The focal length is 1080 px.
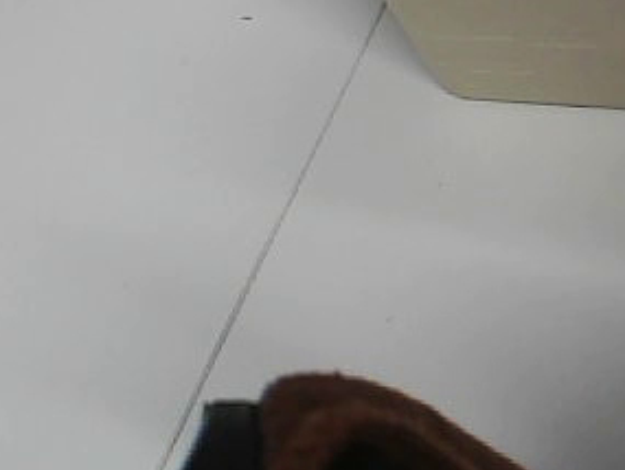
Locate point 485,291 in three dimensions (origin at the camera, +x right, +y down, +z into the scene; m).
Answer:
(0.091, 0.029, 0.577)

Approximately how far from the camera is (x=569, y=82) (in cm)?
58.0

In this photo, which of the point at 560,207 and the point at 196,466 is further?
the point at 560,207

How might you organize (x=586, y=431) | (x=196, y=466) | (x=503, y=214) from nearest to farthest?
1. (x=196, y=466)
2. (x=586, y=431)
3. (x=503, y=214)

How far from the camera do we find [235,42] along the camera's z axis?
0.724m

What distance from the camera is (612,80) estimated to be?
0.566 m

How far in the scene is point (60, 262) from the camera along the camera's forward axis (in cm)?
69.4

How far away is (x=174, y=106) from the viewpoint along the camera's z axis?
0.719 m

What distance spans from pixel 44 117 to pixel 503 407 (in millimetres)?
394

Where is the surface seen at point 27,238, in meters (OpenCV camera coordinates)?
(-0.190, 0.002, 0.714)

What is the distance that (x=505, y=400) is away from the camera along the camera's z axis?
54.7 cm

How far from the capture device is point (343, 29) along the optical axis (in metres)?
0.694

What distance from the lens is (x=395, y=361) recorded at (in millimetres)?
578

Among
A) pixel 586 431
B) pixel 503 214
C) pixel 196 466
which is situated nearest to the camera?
pixel 196 466

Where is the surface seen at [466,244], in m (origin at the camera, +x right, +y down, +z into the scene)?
(0.083, 0.005, 0.593)

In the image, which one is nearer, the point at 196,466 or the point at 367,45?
the point at 196,466

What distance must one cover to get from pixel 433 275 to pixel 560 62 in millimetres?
130

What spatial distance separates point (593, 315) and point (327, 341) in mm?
141

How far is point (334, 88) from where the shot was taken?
675mm

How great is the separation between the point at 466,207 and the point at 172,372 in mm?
192

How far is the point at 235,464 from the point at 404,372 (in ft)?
1.570

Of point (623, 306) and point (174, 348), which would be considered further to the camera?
point (174, 348)
